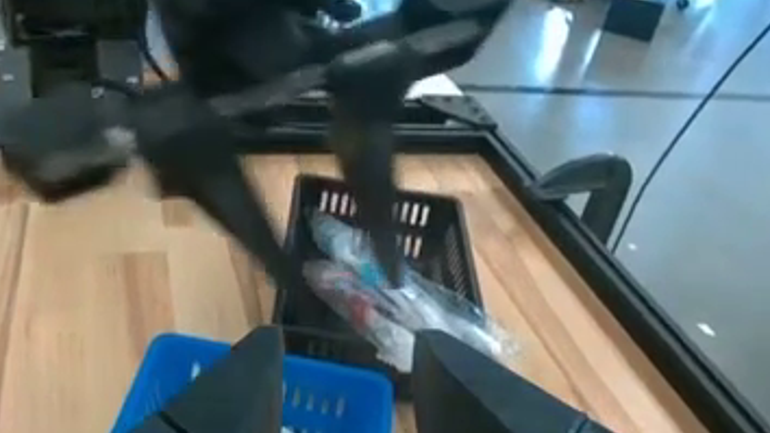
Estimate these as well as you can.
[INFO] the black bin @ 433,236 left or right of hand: Right.
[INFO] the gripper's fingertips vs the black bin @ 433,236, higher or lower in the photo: Lower.
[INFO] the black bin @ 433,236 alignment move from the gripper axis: Right 8.4 centimetres and down 11.7 centimetres.
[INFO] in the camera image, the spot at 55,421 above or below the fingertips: Below.
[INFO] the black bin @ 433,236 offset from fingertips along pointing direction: 35.9 centimetres.
